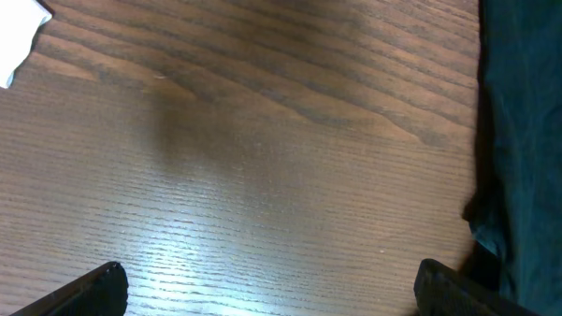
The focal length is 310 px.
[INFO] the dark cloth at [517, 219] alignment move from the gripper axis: 19.5 cm to the right and 6.5 cm down
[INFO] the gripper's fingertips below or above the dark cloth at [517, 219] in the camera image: below
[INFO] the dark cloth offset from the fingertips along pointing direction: 12.1 cm
